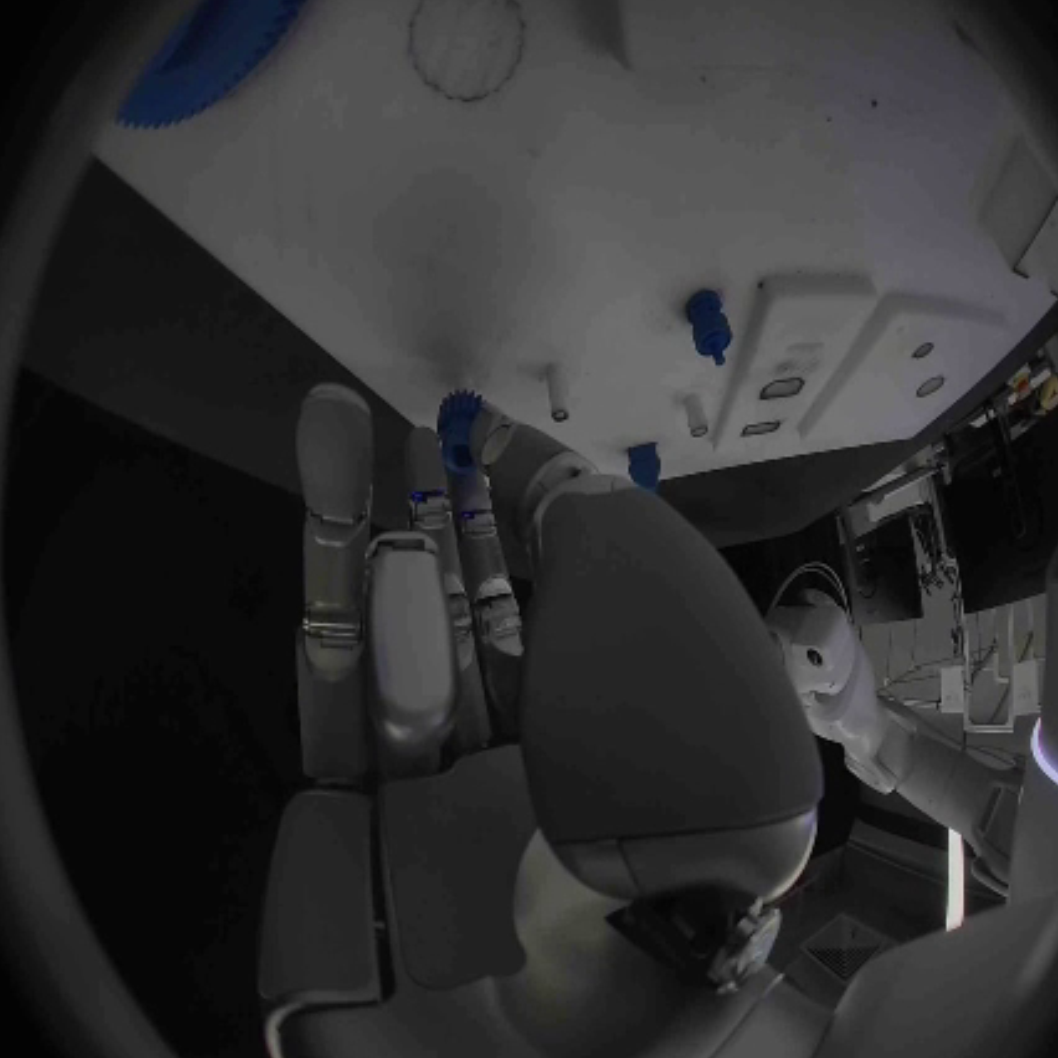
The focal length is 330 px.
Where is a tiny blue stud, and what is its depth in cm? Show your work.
Location: (711, 329)
Endpoints: (699, 291), (720, 363)
Span in pixels = sqrt((720 - 699)**2 + (363 - 291)**2) = 75 px
Real span ~ 2.3 cm
Depth = focal length * real span / span in pixels = 330 * 2.3 / 75 = 10.1 cm
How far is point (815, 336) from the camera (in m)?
0.10
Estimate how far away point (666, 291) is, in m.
0.10
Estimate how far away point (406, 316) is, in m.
0.10
